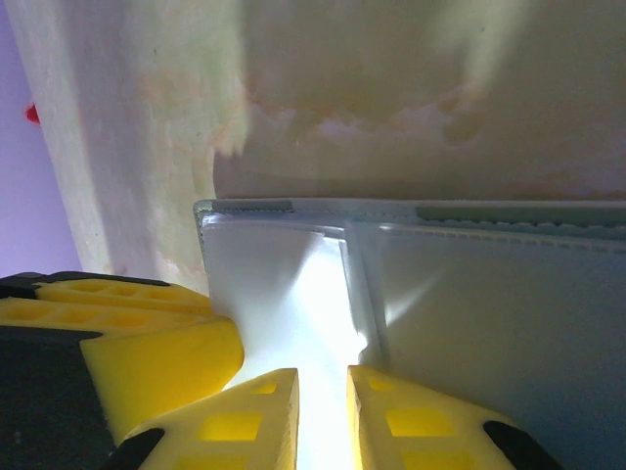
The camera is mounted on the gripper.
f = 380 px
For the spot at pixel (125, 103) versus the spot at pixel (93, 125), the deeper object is the spot at pixel (93, 125).
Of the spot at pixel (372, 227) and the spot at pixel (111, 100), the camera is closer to the spot at pixel (372, 227).
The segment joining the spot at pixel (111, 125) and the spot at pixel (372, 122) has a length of 0.21 m.
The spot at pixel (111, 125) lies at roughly 0.23 m from the camera.
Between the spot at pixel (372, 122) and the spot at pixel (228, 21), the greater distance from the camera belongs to the spot at pixel (228, 21).
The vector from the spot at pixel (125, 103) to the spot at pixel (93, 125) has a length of 0.09 m.
